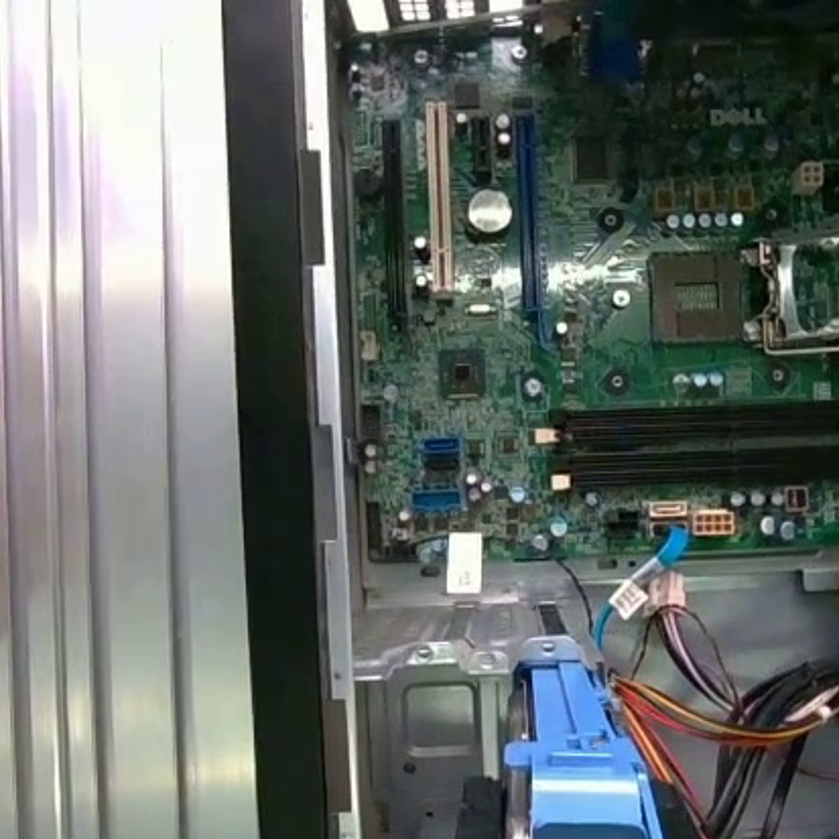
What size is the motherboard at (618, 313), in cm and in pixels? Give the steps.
Real size ≈ 23.0 cm
Edges: (613, 49), (624, 553)
Size in the image = √((624 - 613)² + (553 - 49)²) = 504 px
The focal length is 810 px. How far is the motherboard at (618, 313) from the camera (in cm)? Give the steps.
Distance from the camera = focal length × real size / size in the image = 810 × 23.0 / 504 = 37.0 cm
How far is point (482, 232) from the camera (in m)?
0.366
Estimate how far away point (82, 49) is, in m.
0.390
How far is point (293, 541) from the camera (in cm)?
21.7
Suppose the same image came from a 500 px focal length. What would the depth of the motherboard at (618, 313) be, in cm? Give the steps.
Distance from the camera = focal length × real size / size in the image = 500 × 23.0 / 504 = 22.8 cm
